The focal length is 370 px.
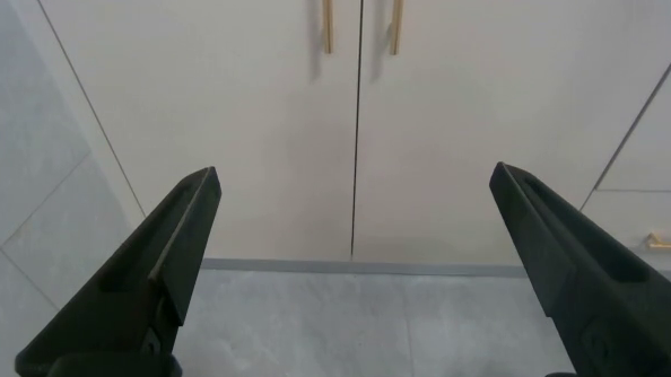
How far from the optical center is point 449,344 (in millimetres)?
742

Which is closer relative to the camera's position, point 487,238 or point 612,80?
point 612,80

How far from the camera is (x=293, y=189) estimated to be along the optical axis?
2.111ft

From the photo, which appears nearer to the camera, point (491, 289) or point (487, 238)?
point (487, 238)

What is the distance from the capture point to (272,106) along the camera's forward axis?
1.772 ft

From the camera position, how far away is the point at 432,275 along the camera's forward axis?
2.830 ft

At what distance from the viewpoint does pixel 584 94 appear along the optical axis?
51.1 cm

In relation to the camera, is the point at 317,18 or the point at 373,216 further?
the point at 373,216

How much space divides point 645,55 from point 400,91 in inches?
12.53

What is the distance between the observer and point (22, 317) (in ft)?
1.554

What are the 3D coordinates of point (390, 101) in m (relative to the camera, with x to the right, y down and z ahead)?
(0.079, -0.126, 0.529)

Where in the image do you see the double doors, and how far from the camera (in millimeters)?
(229, 99), 534 millimeters

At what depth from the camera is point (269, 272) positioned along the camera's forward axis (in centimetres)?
87.6

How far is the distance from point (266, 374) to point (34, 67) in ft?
2.112

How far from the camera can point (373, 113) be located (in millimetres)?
543

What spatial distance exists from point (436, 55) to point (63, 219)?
1.969 feet

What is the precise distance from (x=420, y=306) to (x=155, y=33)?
28.16 inches

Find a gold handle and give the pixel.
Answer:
[327,19]

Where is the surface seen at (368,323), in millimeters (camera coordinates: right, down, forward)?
(72, 293, 779)
